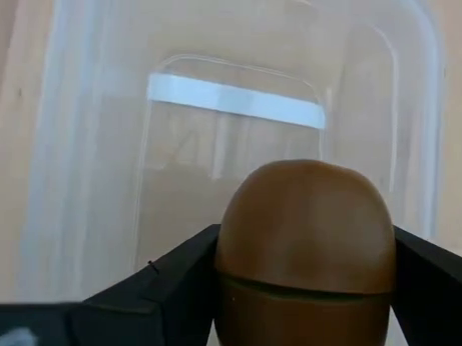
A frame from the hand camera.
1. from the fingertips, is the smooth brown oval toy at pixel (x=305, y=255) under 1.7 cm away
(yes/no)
no
